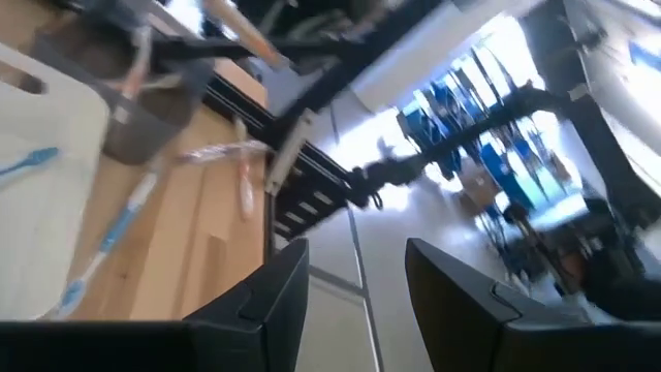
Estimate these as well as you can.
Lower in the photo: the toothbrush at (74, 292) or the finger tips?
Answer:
the toothbrush at (74, 292)
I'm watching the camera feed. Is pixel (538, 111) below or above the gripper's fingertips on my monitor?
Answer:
above
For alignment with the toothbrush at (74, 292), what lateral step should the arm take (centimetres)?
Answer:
left 21.0
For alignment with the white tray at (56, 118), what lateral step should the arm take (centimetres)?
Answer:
left 24.4
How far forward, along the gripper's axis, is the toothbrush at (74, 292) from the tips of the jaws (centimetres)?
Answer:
11.6
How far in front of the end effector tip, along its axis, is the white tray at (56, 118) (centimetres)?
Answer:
18.5
